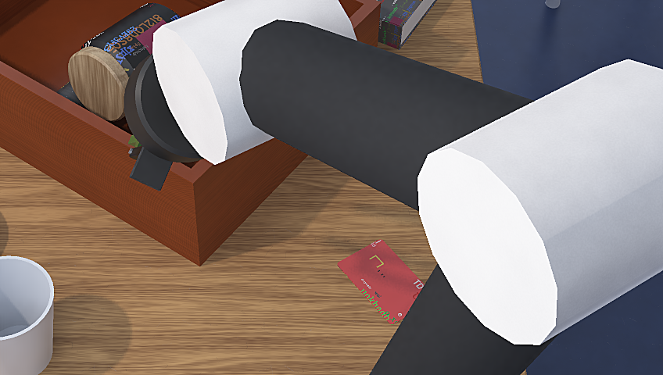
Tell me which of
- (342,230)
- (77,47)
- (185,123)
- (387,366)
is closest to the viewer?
(387,366)

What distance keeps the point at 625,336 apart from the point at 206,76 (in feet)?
4.40

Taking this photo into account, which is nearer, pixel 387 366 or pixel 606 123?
pixel 606 123

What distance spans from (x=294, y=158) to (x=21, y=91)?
0.27 meters

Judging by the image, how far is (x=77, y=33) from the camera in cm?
133.0

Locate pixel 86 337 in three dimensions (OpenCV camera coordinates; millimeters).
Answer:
(-220, 134, 1072)

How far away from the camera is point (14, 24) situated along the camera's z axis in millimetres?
1337

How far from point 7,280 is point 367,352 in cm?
32.3

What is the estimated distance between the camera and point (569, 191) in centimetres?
44.4

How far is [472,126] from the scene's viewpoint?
1.660 feet

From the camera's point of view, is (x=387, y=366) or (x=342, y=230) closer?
(x=387, y=366)

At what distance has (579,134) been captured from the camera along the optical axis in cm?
45.8

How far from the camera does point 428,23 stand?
1365mm

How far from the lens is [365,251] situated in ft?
3.76

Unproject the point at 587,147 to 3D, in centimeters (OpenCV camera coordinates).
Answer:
(9.7, -1.5, 45.4)

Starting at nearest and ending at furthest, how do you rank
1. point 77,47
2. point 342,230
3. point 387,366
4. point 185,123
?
1. point 387,366
2. point 185,123
3. point 342,230
4. point 77,47

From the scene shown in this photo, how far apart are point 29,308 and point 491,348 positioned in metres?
0.61

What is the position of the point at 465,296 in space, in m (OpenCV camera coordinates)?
(0.057, 0.046, 0.505)

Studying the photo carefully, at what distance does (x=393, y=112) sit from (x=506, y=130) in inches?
3.55

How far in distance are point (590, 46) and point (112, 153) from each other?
1410mm

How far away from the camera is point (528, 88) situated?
220.9 cm

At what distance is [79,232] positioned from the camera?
1150mm

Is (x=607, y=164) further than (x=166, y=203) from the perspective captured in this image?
No
